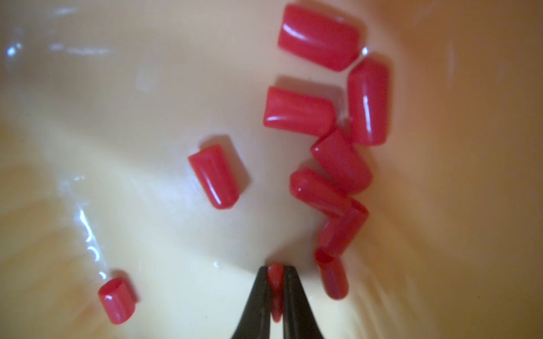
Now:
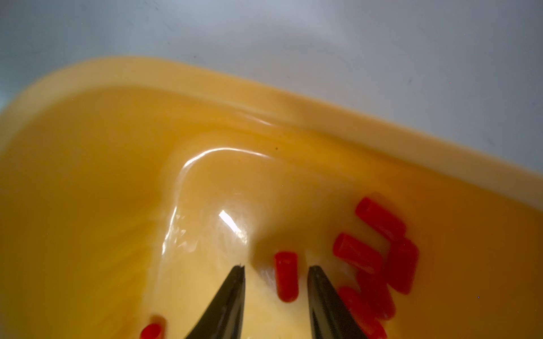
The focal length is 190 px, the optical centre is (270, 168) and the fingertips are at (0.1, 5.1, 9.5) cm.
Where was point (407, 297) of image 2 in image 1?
[382, 146]
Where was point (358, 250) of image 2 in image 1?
[297, 107]
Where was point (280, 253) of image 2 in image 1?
[200, 147]
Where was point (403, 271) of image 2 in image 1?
[372, 114]
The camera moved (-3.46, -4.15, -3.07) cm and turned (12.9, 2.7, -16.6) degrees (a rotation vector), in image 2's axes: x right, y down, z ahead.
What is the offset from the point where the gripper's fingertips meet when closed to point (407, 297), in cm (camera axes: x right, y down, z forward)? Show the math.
In image 1: (382, 146)
Lens distortion: small, but non-square pixels can throw off triangulation
Depth by eye: about 10.2 cm
Right of the camera: about 7.3 cm
Down from the camera: about 6.4 cm
Offset = (right, down, depth) - fingertips = (7.3, 6.4, 10.2) - (0.1, 5.1, 9.5) = (7.2, 1.3, 0.7) cm
Would the fingertips close on that exact spot? no
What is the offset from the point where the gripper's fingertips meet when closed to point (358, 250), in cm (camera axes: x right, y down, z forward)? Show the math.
In image 1: (297, 107)
Lens distortion: small, but non-square pixels can throw off triangulation
Depth by eye: about 9.6 cm
Right of the camera: about 4.4 cm
Down from the camera: about 3.8 cm
Offset = (right, down, depth) - fingertips = (4.4, 3.8, 9.6) - (0.1, 5.1, 9.5) = (4.3, -1.3, 0.1) cm
Would the fingertips close on that exact spot? maybe
